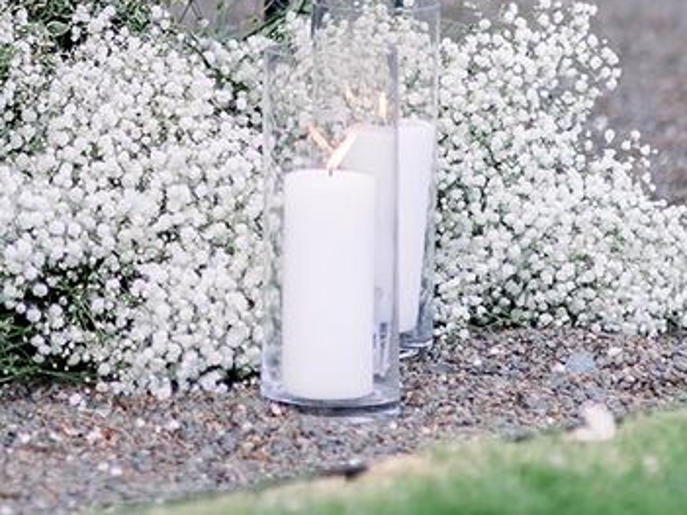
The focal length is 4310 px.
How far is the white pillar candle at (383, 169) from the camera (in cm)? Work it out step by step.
Opposite edges: (378, 125), (378, 326)
Physical size ≈ 28.9 cm
Apparent size = 326 - 125 = 201 px
Distance = focal length * physical size / apparent size = 4310 * 28.9 / 201 = 619.7 cm
